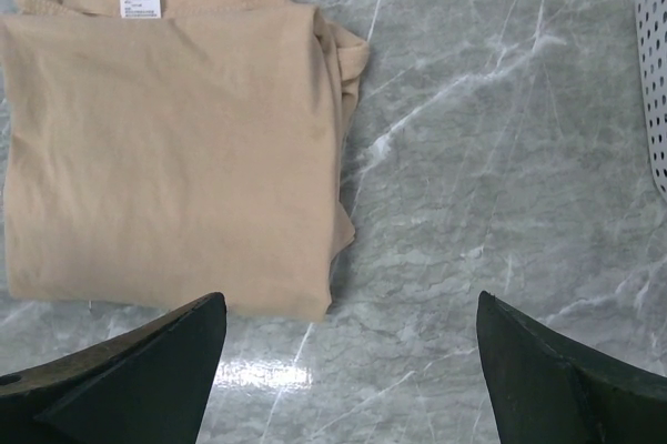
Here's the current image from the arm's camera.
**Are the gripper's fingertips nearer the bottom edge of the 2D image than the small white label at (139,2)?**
yes

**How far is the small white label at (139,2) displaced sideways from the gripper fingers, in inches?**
left: 6.5

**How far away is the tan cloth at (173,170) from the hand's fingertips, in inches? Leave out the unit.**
8.9

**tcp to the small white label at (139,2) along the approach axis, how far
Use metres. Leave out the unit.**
0.270

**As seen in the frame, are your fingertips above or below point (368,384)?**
above

